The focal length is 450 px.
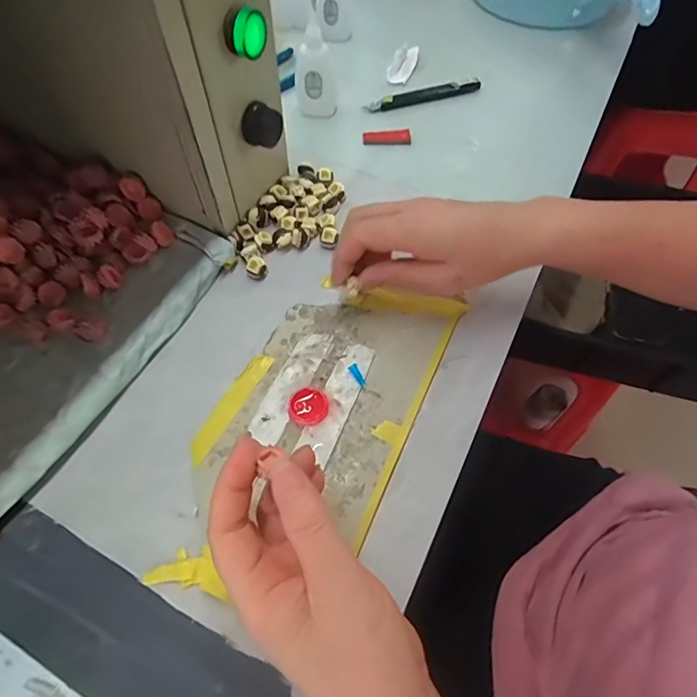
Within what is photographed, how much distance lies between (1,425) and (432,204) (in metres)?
0.313

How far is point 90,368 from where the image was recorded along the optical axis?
31.1 centimetres

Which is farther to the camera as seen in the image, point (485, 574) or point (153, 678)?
point (485, 574)

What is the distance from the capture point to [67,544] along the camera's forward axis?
266 mm

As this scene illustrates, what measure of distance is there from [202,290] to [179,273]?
0.069ft

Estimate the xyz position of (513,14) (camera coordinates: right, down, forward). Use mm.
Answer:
(231, -467, 624)

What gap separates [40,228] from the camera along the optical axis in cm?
34.4

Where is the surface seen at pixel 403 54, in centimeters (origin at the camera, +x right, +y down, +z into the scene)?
(6.5, -34.7, 52.6)

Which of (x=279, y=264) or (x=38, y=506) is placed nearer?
(x=38, y=506)

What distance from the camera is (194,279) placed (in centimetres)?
35.4

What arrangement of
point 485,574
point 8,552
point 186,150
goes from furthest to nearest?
point 485,574, point 186,150, point 8,552

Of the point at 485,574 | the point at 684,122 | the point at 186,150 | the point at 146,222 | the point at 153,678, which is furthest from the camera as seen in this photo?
the point at 684,122

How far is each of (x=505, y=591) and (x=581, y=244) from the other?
29.3 cm

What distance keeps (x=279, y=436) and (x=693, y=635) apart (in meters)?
0.244

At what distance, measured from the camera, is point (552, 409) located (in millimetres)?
892

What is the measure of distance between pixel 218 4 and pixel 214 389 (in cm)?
24.5

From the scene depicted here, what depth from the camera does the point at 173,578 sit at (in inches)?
10.06

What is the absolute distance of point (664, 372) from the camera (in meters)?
0.597

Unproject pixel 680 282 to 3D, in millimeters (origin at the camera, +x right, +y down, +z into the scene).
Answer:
(240, -48, 323)

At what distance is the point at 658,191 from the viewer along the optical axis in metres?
0.706

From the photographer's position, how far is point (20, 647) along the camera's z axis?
238 millimetres

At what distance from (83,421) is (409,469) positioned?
0.219m

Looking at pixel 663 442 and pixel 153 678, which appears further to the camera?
pixel 663 442
